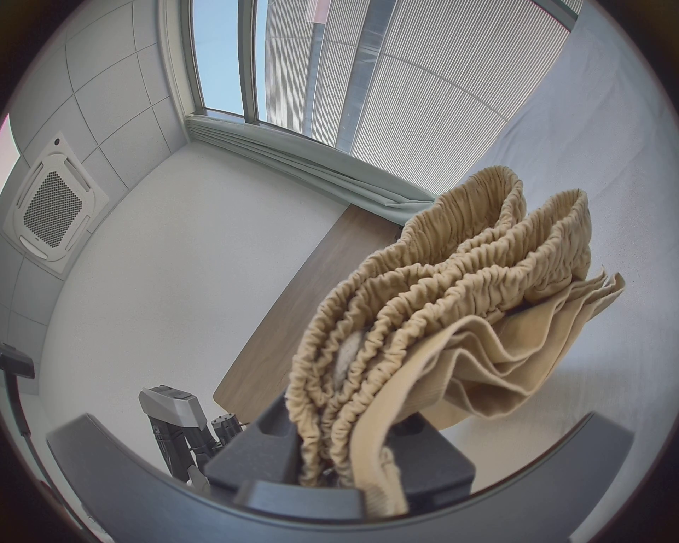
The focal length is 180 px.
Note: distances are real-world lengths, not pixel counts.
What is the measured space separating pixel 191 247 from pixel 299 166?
3.006ft

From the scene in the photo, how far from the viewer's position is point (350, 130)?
95.8cm

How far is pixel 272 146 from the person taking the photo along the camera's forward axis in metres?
1.109

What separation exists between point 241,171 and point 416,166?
1.343 metres

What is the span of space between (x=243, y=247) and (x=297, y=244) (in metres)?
0.343

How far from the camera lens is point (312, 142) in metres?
1.022

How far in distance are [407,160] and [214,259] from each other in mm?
1302

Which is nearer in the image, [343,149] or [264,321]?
[264,321]

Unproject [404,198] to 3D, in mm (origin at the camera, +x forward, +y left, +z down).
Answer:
(1030, -402, -450)

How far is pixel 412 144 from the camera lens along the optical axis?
841mm

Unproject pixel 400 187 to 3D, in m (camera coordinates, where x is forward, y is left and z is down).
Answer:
(1.004, -0.375, -0.506)

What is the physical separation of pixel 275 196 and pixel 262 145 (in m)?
0.416

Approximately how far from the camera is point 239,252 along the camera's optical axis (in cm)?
104.5

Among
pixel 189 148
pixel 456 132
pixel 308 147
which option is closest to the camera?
pixel 456 132

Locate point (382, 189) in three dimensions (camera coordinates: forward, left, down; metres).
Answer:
(1.052, -0.270, -0.512)

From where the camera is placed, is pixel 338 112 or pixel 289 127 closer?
pixel 338 112

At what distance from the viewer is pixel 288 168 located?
120.8 cm

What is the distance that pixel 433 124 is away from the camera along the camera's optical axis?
708mm

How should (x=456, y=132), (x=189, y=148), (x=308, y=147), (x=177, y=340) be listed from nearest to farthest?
1. (x=456, y=132)
2. (x=177, y=340)
3. (x=308, y=147)
4. (x=189, y=148)

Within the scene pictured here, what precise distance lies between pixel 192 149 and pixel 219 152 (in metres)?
0.447

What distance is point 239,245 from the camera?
106.3 centimetres

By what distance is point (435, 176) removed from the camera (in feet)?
2.976

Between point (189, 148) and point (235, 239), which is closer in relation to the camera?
point (235, 239)
